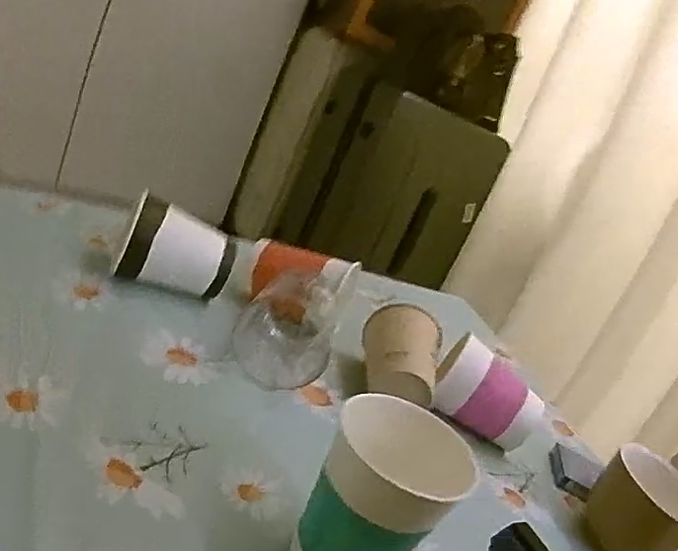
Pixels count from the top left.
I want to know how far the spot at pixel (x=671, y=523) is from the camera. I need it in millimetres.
The depth is 392 millimetres.

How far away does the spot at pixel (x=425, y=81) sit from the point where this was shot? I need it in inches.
Roughly 51.4 inches.

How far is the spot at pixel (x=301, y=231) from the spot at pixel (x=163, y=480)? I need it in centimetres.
approx 120.5 centimetres

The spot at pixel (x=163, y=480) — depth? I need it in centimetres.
Somewhere near 31.1 centimetres.

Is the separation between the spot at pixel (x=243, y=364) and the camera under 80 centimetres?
Yes.

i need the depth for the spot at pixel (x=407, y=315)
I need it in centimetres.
Its depth is about 51.0 centimetres.

